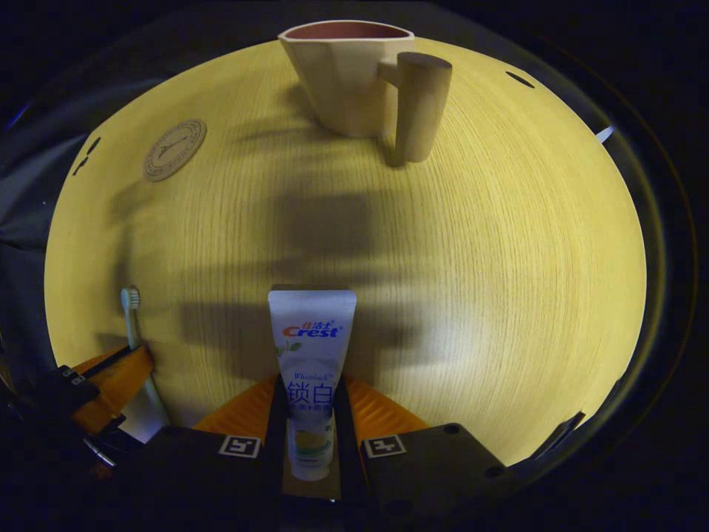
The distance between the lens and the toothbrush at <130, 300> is 0.149 m.
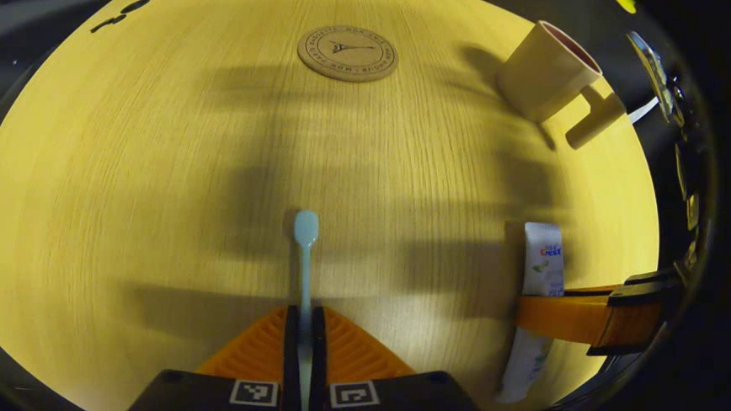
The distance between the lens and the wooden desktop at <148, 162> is 0.139 m.
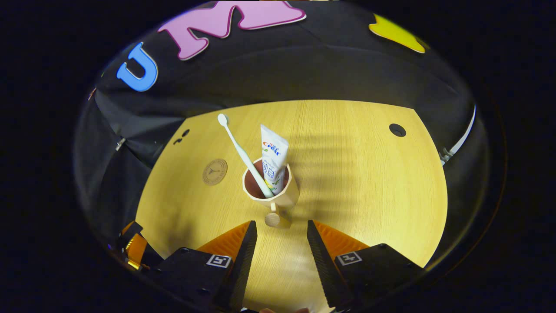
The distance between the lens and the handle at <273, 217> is 0.159 m.
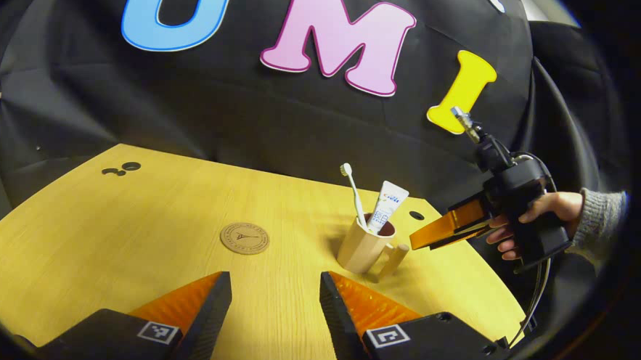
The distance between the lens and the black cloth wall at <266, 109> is 0.546 m.
